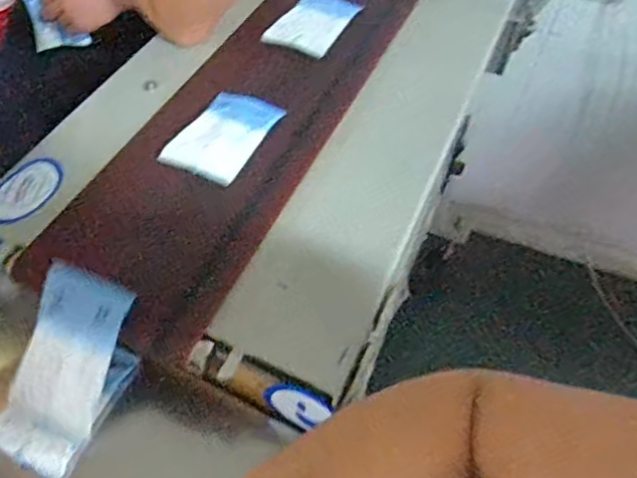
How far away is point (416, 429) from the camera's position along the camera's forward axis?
1.218 ft

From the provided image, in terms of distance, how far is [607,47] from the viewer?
1253mm

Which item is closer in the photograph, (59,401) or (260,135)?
(59,401)

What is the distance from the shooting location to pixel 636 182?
1.546 metres

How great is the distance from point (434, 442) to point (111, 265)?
0.360 meters

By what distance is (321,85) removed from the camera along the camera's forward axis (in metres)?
0.740

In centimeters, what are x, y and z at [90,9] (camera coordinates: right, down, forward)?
(-31.5, -31.8, 77.3)

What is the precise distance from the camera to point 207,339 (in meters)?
0.509

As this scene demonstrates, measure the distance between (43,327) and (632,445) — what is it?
43.2cm

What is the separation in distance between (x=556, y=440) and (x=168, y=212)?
0.393 m

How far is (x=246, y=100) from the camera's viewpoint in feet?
2.263

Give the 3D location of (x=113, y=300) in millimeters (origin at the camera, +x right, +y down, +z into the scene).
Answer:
(-182, 54, 506)

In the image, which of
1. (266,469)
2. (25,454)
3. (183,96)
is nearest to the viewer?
(266,469)

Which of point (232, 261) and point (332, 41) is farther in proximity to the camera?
point (332, 41)

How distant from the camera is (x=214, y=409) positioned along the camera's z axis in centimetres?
59.4

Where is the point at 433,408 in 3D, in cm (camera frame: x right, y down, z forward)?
(6.4, 9.9, 37.7)

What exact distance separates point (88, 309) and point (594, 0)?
1.086 meters

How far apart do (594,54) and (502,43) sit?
312mm

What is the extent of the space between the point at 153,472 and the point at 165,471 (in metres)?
0.020

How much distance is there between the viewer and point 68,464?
49.9 centimetres

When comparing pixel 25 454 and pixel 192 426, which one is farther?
pixel 192 426

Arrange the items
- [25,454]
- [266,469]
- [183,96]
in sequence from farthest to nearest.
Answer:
[183,96], [25,454], [266,469]

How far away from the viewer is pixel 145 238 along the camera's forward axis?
591mm
